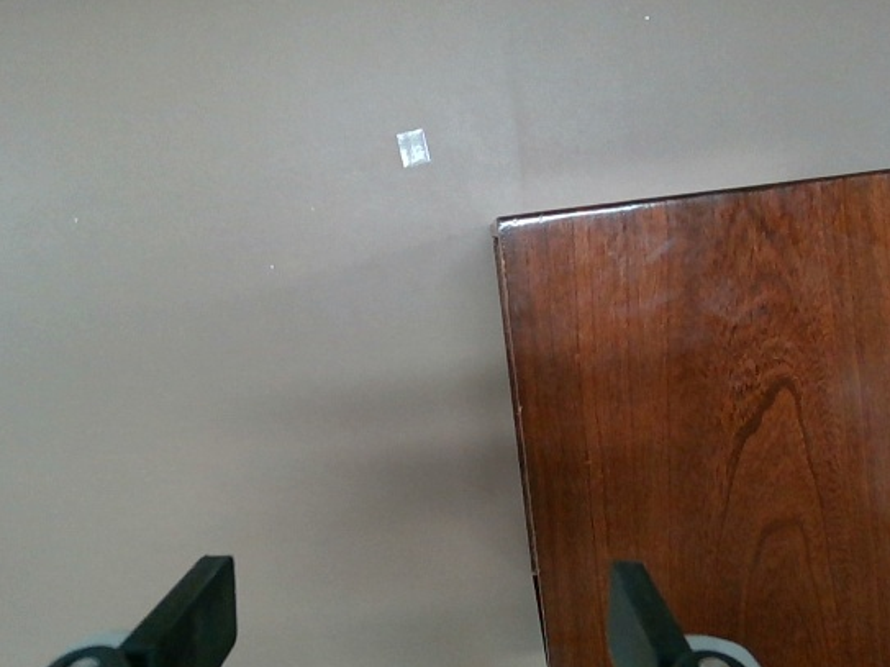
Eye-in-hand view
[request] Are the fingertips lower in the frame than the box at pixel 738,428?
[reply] yes
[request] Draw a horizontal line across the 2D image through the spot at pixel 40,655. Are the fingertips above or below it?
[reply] above
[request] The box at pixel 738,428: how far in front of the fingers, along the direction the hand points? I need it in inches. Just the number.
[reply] 8.4
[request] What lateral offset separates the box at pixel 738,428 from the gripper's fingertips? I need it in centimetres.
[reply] right by 17.3
